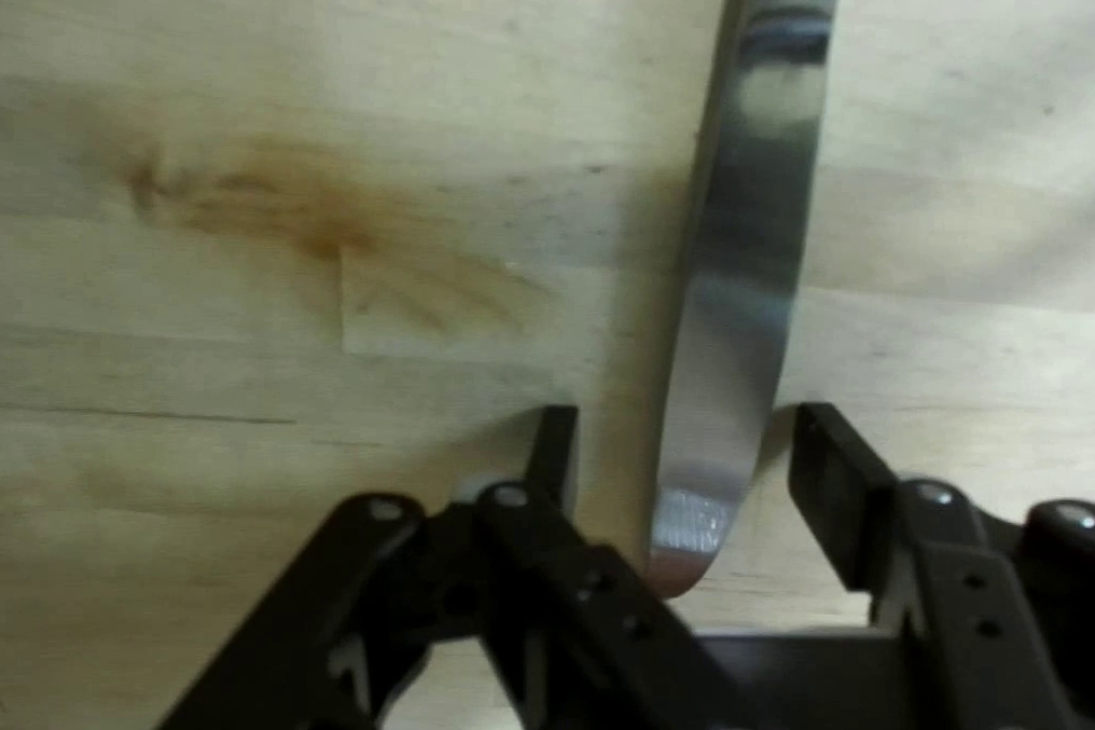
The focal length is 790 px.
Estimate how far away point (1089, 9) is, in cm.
12.4
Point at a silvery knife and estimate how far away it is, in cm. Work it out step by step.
Location: (746, 224)
Opposite edges: (683, 275), (796, 293)
Apparent size = √((796 - 683)² + (293 - 275)²) = 114 px
Physical size ≈ 2.2 cm
Distance = focal length · physical size / apparent size = 790 · 2.2 / 114 = 15.2 cm
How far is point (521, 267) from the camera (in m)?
0.15
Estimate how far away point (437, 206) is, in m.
0.14
